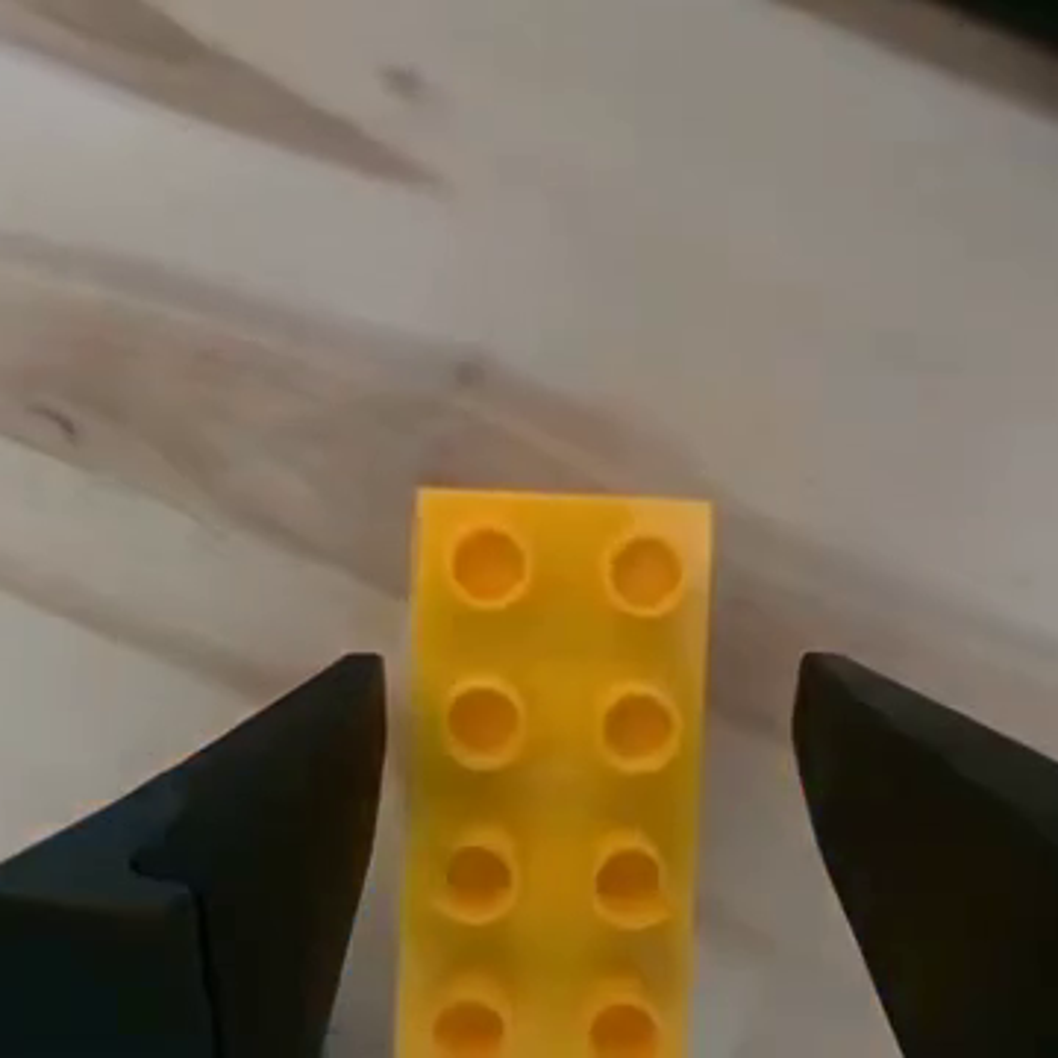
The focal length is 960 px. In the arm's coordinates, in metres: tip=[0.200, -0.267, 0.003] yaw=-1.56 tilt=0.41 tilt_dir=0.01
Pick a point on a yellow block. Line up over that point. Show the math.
Yellow block: at (562, 771)
Going straight down, the gripper lands at: (598, 698)
Offset right in the picture ≈ -0.004 m
Offset up in the picture ≈ -0.008 m
Picture right, in the arm's axes = (cos(yaw), sin(yaw)) = (cos(-1.56), sin(-1.56)) = (0.011, -1.000)
Picture up, in the arm's axes = (-sin(yaw), cos(yaw)) = (1.000, 0.011)
Move = offset right × picture right + offset up × picture up = -0.004 × (0.011, -1.000) + (-0.008) × (1.000, 0.011) = (-0.008, 0.004) m
Goal = tip + move = (0.200, -0.267) + (-0.008, 0.004) = (0.192, -0.263) m
Length of the move = √((-0.008)² + 0.004²) = 0.009 m
Lined up before moving (within 0.02 m)? 0.009 < 0.02, so yes
